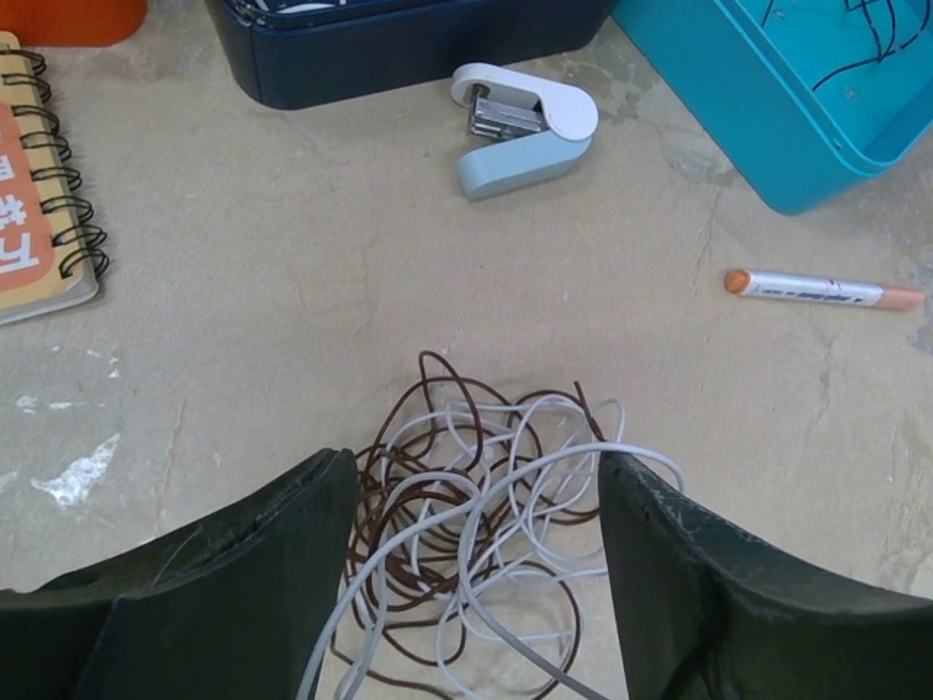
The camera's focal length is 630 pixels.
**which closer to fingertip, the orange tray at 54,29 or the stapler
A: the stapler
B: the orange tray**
A

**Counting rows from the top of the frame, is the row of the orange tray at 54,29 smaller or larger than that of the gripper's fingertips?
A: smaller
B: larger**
A

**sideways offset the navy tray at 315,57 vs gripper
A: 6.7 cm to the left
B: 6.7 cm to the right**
A

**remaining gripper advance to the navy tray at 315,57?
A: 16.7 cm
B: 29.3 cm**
A

